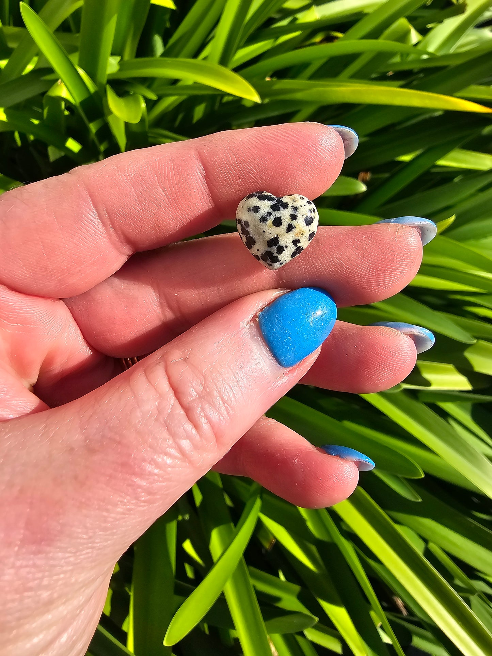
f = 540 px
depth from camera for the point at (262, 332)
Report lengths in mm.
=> 96
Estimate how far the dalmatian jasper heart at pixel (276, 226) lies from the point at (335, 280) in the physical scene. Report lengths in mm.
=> 20
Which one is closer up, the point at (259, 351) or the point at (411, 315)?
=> point at (259, 351)
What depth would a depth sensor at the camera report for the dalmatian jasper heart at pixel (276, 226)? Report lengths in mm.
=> 96
